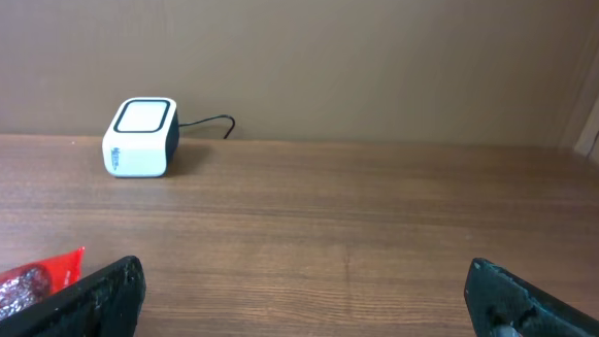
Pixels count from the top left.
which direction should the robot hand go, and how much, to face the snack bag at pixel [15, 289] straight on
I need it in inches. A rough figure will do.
9 inches to the left, then 5 inches down.

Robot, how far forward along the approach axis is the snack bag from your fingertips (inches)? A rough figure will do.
About 5 inches.

